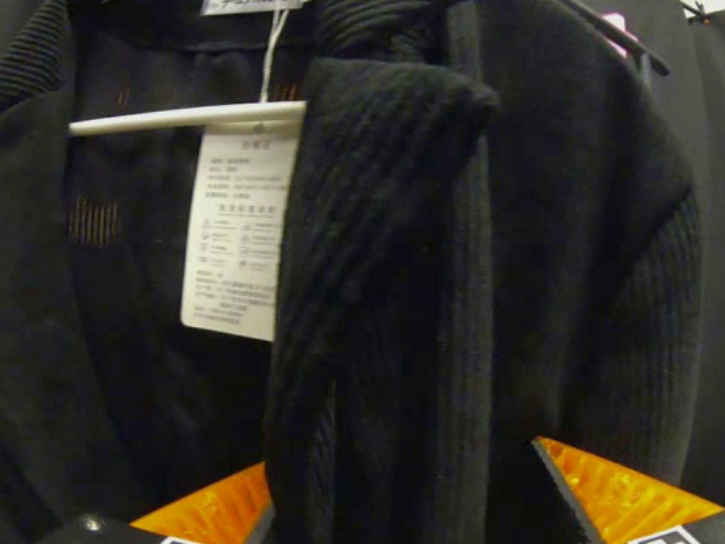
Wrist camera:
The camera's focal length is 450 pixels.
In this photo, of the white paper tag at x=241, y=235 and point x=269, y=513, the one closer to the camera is point x=269, y=513.
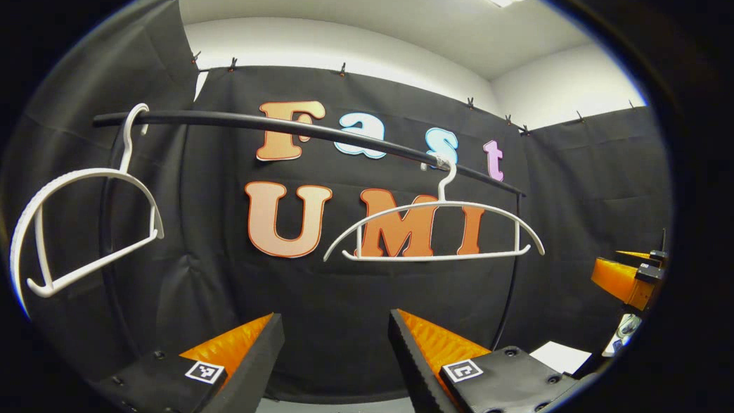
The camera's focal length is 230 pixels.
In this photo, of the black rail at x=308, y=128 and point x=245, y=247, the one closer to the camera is the black rail at x=308, y=128.
